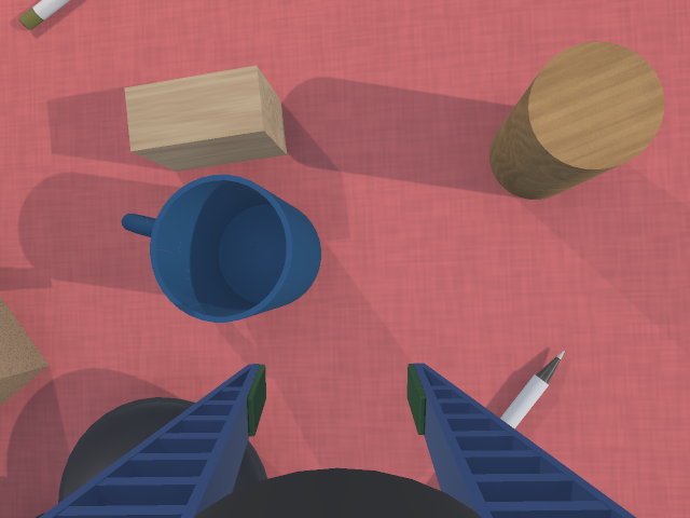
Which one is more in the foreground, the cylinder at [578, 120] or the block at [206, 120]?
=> the cylinder
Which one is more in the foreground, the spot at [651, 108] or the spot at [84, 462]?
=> the spot at [651, 108]
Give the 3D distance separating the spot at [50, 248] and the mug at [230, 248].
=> They're about 13.9cm apart.
